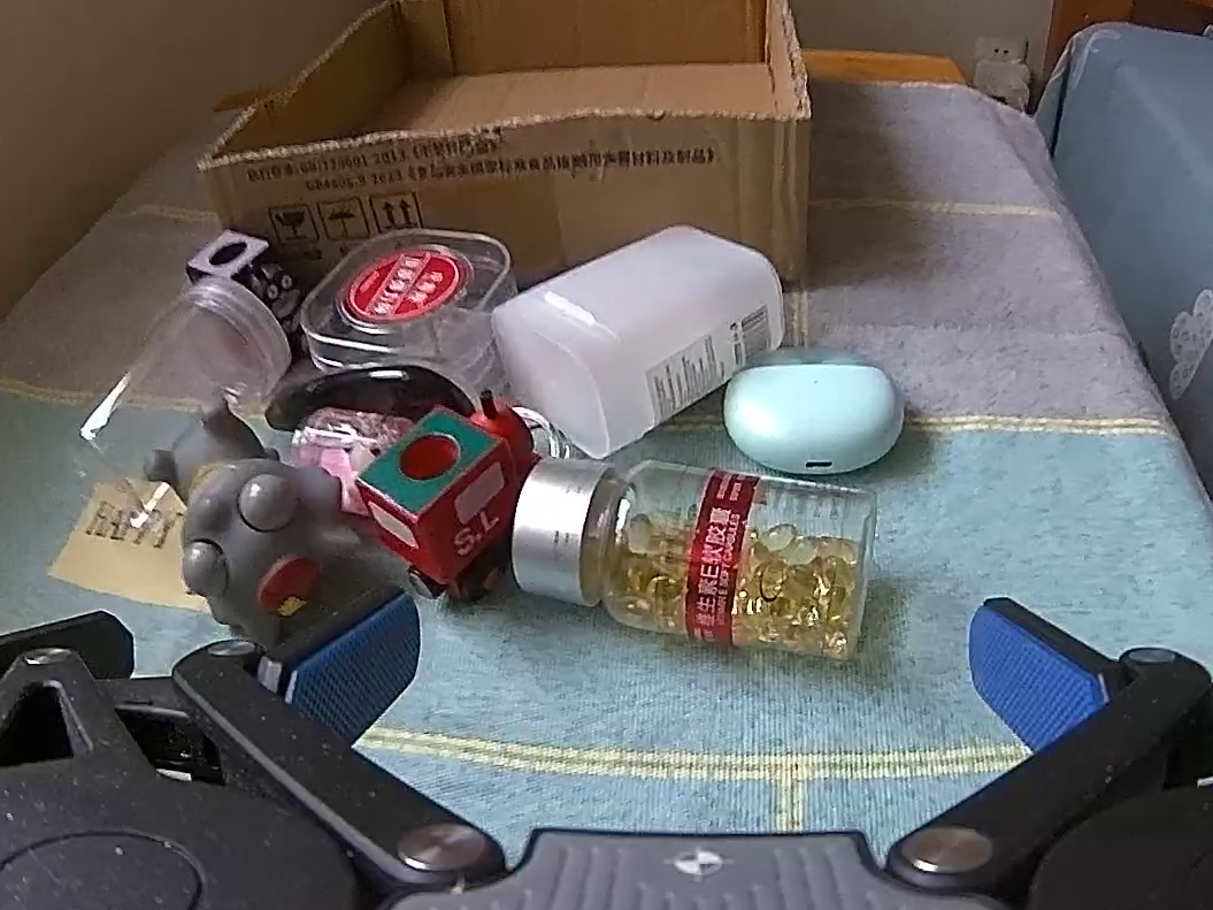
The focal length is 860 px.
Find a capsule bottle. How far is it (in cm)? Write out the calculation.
Position in the image: (716, 557)
Edges: (515, 529), (867, 576)
Size in the image = sqrt((867 - 515)**2 + (576 - 529)**2) = 355 px
Real size ~ 9.2 cm
Depth = focal length * real size / size in the image = 860 * 9.2 / 355 = 22.3 cm
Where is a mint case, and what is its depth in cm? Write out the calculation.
Position in the image: (814, 413)
Edges: (722, 414), (905, 414)
Size in the image = 905 - 722 = 183 px
Real size ~ 6.0 cm
Depth = focal length * real size / size in the image = 860 * 6.0 / 183 = 28.2 cm
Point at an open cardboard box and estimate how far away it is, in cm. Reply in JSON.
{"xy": [544, 154], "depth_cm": 31.1}
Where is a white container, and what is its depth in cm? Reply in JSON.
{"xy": [642, 333], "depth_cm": 27.0}
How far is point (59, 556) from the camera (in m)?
0.257
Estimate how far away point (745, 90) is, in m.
0.486
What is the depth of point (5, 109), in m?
0.397
